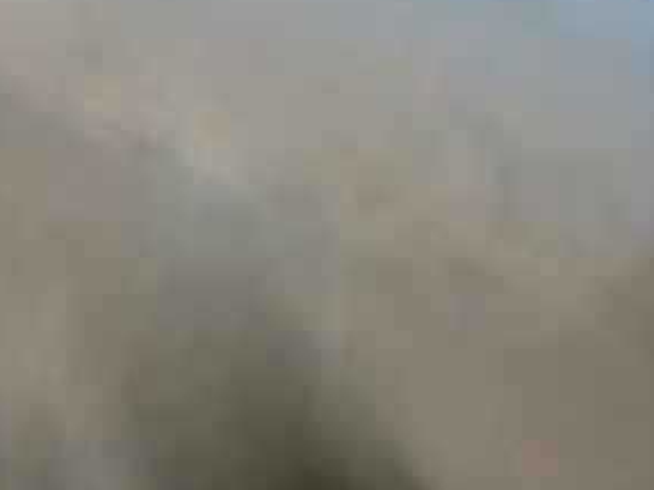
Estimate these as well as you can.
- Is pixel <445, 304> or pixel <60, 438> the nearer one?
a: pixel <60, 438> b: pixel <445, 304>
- a
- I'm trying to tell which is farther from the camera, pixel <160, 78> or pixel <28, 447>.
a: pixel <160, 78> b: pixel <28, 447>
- a
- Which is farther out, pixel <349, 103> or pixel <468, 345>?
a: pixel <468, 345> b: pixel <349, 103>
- b
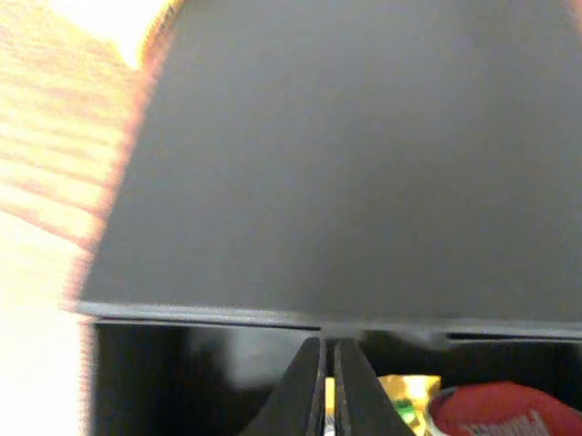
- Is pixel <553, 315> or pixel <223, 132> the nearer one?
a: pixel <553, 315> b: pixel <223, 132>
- a
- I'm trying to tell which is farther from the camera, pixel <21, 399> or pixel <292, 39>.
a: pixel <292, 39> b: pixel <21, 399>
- b
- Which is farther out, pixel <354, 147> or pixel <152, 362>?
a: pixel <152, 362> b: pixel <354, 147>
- a
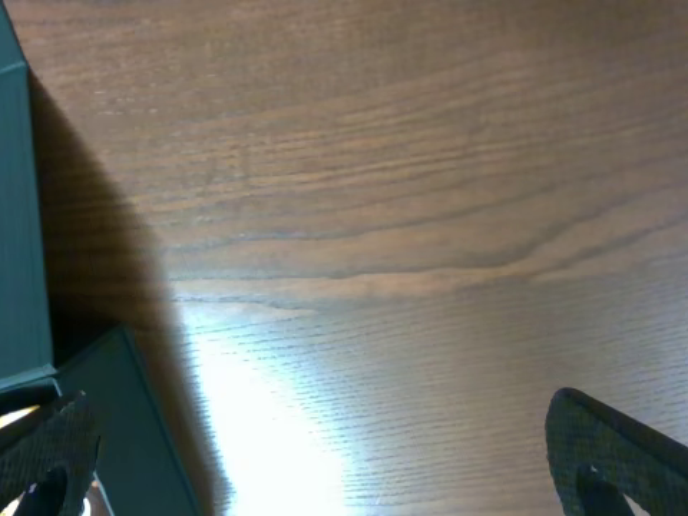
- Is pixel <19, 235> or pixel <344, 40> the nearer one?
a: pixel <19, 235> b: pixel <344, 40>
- a
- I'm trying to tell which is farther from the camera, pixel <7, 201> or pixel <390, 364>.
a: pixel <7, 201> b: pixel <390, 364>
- b
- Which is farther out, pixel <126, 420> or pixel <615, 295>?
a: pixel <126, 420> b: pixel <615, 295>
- b
